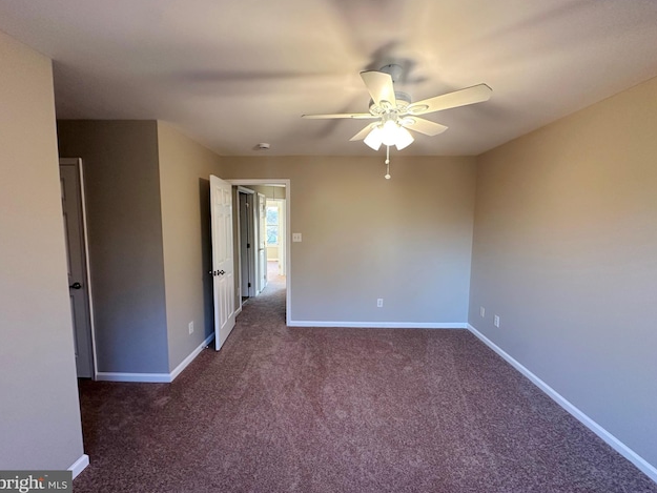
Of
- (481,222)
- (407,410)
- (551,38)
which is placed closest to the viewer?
(551,38)

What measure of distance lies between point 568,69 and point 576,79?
18 centimetres

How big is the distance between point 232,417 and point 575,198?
10.4ft

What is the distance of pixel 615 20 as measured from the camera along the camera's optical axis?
1187mm

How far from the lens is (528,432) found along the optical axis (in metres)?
2.03

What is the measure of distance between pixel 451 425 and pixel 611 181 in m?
2.07

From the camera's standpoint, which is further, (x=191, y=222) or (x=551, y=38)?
(x=191, y=222)

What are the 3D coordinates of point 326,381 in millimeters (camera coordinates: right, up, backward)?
(-21, -1276, -2643)

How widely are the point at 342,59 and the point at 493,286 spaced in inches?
118

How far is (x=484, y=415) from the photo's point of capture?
7.22 ft

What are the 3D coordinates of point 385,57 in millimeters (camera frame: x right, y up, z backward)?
(299, 997, -1465)

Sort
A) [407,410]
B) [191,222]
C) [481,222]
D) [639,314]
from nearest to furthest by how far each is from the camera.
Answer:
[639,314] < [407,410] < [191,222] < [481,222]

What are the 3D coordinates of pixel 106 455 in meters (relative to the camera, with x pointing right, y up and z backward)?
(-1.43, -1.34, -1.79)

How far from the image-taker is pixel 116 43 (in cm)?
134

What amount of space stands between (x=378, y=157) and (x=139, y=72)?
2741mm

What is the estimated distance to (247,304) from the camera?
499 cm

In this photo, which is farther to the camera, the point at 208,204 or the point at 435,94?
the point at 208,204

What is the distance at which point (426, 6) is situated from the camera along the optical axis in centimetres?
112

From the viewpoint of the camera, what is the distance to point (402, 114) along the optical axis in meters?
1.61

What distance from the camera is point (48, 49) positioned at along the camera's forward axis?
4.56ft

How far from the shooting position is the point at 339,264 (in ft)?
12.7

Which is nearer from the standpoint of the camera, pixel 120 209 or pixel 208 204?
pixel 120 209

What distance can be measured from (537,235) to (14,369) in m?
3.72
